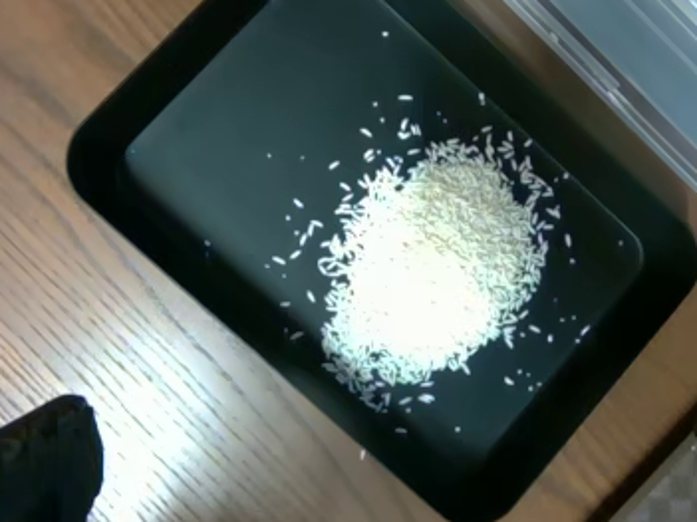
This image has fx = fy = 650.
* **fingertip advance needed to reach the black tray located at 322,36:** 0.281 m
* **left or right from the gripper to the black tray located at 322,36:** Left
